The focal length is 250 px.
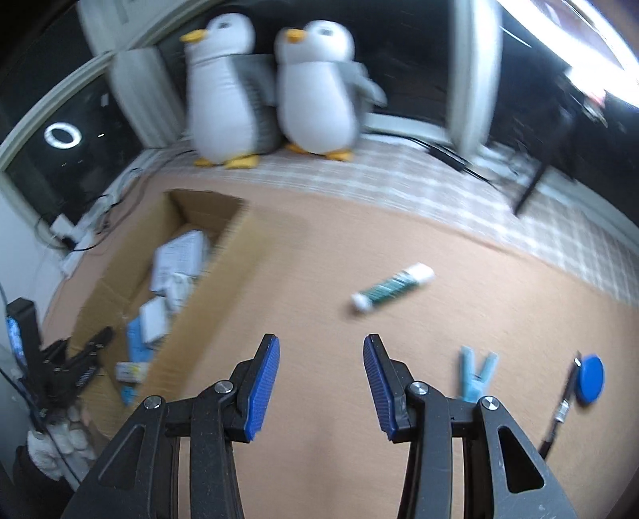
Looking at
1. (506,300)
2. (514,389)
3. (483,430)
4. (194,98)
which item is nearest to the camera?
(483,430)

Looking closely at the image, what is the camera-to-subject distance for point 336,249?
0.251 meters

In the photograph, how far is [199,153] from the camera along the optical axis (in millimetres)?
372

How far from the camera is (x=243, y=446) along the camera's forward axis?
0.168m

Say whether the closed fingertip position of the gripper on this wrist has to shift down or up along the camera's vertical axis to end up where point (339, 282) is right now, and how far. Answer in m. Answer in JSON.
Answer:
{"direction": "up", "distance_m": 0.031}

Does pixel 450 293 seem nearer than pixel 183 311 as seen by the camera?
No

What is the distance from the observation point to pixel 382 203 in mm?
275

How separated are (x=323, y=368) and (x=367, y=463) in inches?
3.52

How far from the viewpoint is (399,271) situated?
226mm

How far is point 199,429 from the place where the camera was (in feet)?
0.179

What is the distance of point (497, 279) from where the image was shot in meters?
0.201

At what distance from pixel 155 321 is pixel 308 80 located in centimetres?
33.2

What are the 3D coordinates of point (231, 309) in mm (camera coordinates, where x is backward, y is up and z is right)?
(-235, -33, -90)

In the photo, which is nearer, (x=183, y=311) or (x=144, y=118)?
(x=183, y=311)

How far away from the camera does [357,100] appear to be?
256mm

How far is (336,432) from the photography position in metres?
0.166

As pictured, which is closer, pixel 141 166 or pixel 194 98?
pixel 194 98

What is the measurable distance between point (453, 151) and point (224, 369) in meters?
0.415

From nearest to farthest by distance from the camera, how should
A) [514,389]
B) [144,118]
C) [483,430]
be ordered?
[483,430]
[514,389]
[144,118]

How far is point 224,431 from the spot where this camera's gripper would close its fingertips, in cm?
7.8

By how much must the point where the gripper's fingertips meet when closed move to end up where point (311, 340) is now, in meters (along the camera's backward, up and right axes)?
(-0.079, -0.018, -0.009)

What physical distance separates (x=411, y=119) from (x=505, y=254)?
273 millimetres

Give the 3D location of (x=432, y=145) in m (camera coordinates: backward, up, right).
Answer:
(-0.309, 0.202, 0.171)

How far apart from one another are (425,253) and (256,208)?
0.213m

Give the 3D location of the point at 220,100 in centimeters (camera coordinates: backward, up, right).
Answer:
(-27.9, 26.9, -15.3)

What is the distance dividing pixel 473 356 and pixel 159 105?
808 mm

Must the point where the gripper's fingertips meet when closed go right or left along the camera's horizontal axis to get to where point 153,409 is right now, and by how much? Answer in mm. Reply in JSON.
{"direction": "left", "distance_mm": 57}
